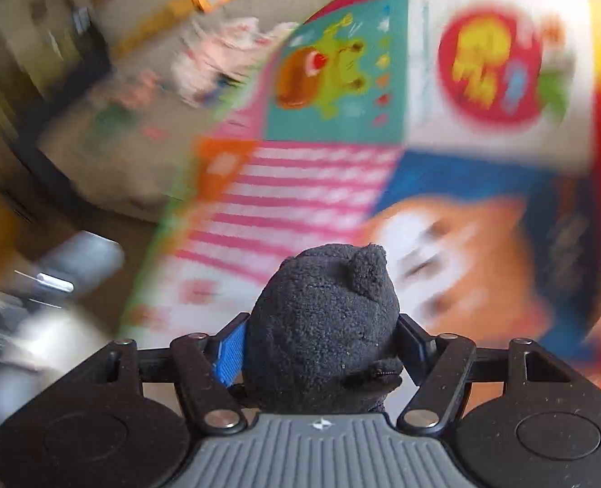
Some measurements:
Input: Is there a colourful cartoon play mat in this image? Yes or no?
Output: Yes
Input: Find a black plush toy and give the pixel. Not visible? Then just say None.
Output: x=323, y=323
Input: Quick one: pixel x=328, y=282 nearer the lens than pixel x=303, y=85? Yes or no?
Output: Yes
